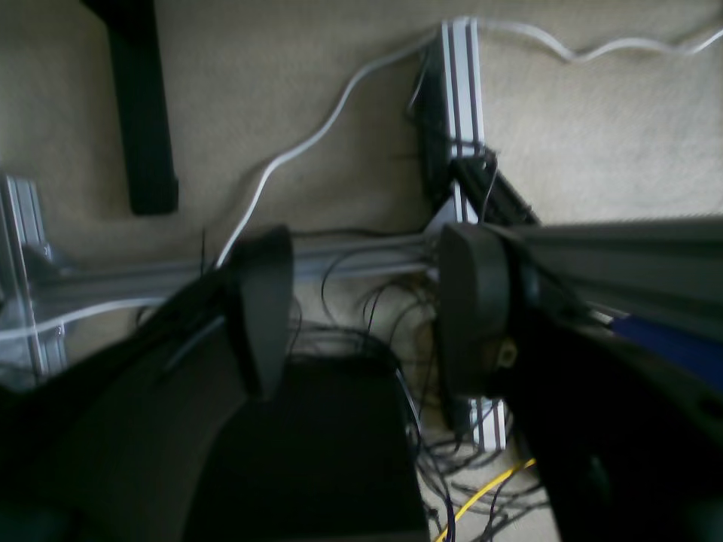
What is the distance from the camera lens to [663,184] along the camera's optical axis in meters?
0.664

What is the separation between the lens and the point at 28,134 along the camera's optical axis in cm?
63.8

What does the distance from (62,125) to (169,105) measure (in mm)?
169

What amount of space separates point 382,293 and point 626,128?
19.26 inches

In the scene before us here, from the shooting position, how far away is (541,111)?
2.178 ft

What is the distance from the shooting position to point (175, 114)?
2.068 feet

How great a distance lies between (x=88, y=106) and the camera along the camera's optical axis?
63.1 cm

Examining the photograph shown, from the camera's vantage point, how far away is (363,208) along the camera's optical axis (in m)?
0.636

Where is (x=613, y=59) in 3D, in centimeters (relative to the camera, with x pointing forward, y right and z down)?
(65.0, 41.1, -34.4)

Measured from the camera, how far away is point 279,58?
2.025ft

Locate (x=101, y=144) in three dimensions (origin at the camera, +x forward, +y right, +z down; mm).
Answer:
(640, -397, -193)

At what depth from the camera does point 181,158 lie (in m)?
0.639

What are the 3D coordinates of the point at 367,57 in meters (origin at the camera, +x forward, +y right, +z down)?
(0.613, 0.010, -0.319)

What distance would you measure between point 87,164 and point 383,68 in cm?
47.6

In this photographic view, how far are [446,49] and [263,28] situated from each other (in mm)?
273

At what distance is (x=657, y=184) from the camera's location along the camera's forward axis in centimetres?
66.5

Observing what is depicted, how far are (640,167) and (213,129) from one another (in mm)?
694

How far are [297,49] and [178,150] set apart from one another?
236 mm
